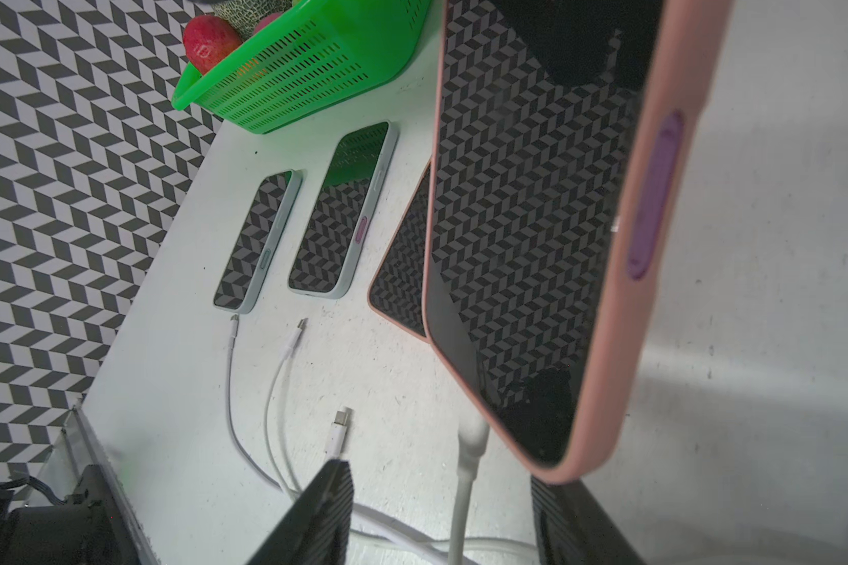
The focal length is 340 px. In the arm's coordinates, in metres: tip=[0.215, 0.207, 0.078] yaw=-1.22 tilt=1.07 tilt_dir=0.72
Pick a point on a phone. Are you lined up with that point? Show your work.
Phone: at (321, 276)
Spot straight below the gripper: (503, 466)
Gap right in the image ≈ -0.126 m
Gap up in the image ≈ 0.118 m
Image right, in the arm's axes = (cos(yaw), sin(yaw)) = (cos(-1.22), sin(-1.22)) = (0.344, -0.939)
Image up, in the arm's axes = (-sin(yaw), cos(yaw)) = (0.939, 0.344)
Move = gap right × image right + gap up × image up = -0.126 × (0.344, -0.939) + 0.118 × (0.939, 0.344) = (0.067, 0.159) m
Target = tip + move = (0.215, 0.207) + (0.067, 0.159) = (0.282, 0.366) m
Length of the move = √(0.067² + 0.159²) = 0.173 m
Lined up (within 0.02 m)? 0.173 ≥ 0.02, so no
